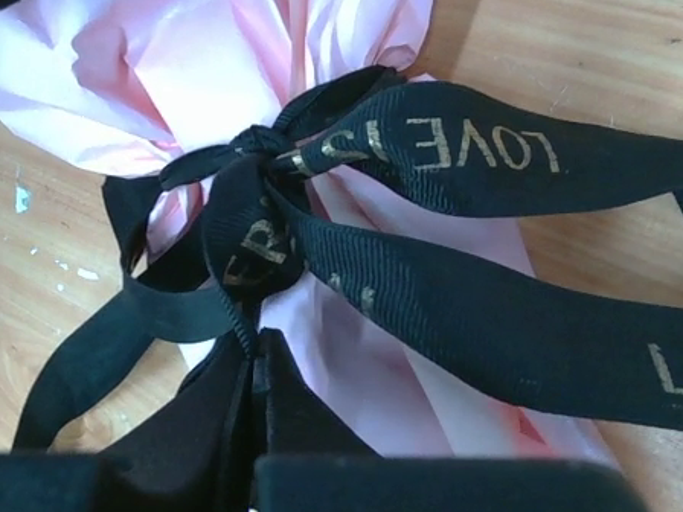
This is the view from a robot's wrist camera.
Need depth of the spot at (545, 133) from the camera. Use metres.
0.149 m.

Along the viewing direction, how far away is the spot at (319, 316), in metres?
0.159 m.

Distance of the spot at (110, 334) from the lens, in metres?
0.205 m.

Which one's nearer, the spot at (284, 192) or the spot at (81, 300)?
The spot at (284, 192).

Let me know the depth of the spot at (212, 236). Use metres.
0.142 m.

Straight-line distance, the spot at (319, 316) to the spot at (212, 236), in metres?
0.034 m.

